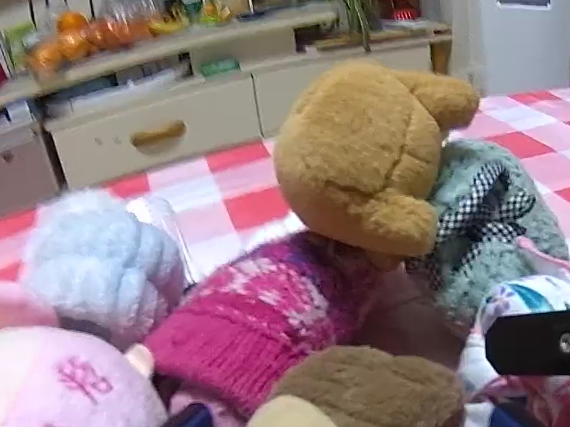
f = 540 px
Depth comparison between the pink plush at (29, 384) and the tan-and-brown plush at (358, 143): which is farther? For the pink plush at (29, 384) versus the tan-and-brown plush at (358, 143), the deeper object is the tan-and-brown plush.
Looking at the picture, what's the actual width of the tan-and-brown plush at (358, 143) (mm)? To grasp the tan-and-brown plush at (358, 143), the gripper must open about 56 millimetres.
